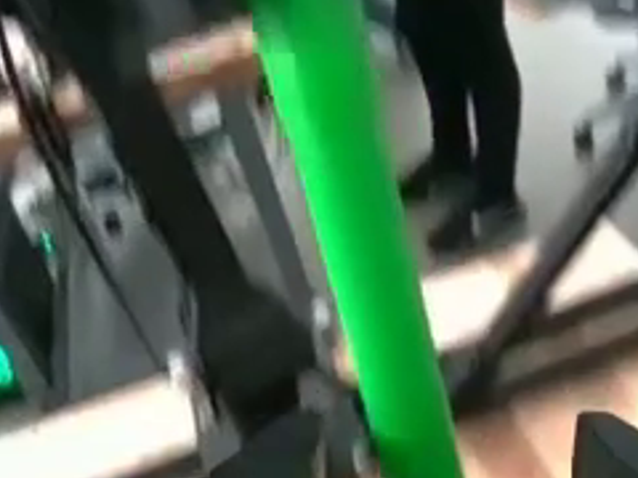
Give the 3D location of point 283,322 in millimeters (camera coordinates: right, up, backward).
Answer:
(-24, -61, -617)

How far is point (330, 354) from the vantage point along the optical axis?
72.9cm

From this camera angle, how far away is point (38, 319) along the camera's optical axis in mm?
2190

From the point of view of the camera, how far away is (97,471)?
73.6 cm

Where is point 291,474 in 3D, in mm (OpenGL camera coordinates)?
(-3, -23, -84)

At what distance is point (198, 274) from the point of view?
0.578 m

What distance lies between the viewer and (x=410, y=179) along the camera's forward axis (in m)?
2.518

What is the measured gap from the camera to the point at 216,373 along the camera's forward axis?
613 millimetres

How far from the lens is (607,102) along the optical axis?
108.08 inches

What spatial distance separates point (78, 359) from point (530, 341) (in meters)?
1.719

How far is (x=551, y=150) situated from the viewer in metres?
2.629

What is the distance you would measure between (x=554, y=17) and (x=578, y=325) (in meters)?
3.017

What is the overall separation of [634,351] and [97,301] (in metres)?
1.944

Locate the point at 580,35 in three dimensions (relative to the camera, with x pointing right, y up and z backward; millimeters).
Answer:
(995, 767, -3250)

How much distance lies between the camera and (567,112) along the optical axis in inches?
109.99
